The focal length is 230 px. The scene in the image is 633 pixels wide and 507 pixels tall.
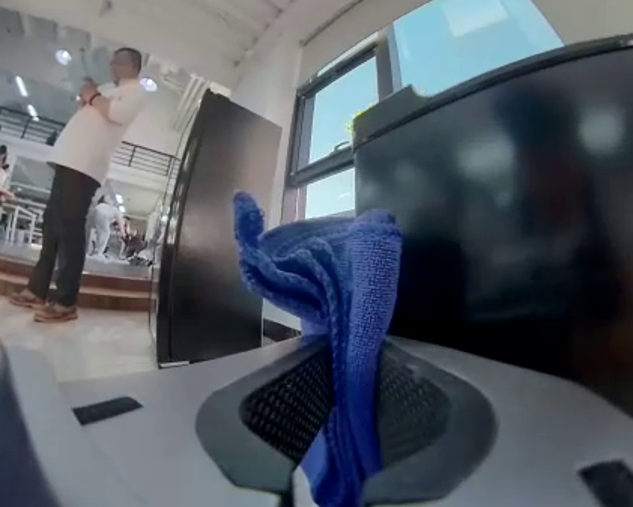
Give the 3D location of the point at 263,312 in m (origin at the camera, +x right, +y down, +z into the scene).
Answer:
(-0.299, 0.333, 1.290)

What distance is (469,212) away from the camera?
95 millimetres

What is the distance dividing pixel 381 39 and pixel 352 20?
47.2 cm

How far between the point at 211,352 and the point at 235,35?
10.285 feet

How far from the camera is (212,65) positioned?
2280 millimetres

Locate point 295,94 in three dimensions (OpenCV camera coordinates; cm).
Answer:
(-22.7, -140.7, 173.8)

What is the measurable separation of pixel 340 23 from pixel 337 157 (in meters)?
1.330

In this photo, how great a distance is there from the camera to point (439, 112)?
0.104m

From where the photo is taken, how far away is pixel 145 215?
6.595 meters

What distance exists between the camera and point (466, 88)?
0.089m

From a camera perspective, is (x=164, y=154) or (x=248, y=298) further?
(x=164, y=154)

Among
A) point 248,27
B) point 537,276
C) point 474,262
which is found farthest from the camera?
point 248,27

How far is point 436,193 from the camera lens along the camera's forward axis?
0.108 meters

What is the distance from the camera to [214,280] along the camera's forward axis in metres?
0.855

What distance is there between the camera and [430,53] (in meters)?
0.890

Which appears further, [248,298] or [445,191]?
[248,298]

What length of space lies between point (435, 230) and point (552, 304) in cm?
6.7

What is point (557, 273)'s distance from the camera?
0.064 metres

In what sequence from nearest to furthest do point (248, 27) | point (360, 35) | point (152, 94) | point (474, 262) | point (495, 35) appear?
point (474, 262) → point (495, 35) → point (360, 35) → point (248, 27) → point (152, 94)

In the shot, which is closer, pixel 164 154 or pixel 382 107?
pixel 382 107

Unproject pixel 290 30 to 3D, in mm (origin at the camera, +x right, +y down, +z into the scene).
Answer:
(-344, -2216, 1671)

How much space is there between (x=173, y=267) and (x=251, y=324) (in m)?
0.385

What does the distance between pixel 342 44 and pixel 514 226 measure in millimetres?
1995
